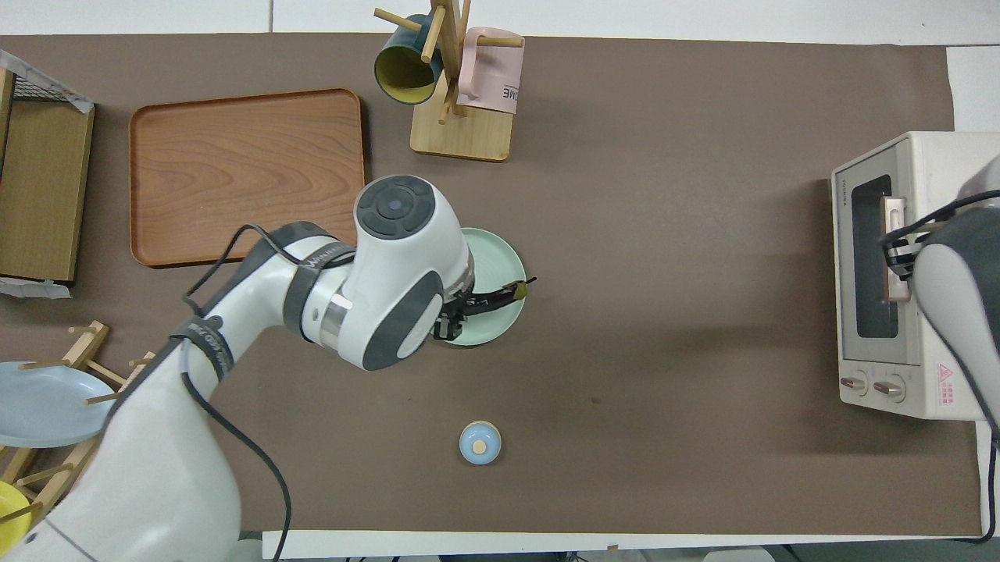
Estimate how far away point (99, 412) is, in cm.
38.6
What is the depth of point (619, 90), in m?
0.882
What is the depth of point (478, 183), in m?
0.871
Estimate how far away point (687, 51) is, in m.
0.886
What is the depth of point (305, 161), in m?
0.857
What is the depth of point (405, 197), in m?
0.450
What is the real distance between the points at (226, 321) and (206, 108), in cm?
58.1
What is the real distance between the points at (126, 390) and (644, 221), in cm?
71.7
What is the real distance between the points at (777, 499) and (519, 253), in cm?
55.2
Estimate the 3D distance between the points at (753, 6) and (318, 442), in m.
1.009
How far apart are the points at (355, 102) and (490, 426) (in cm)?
56.5
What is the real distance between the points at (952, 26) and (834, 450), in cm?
73.2
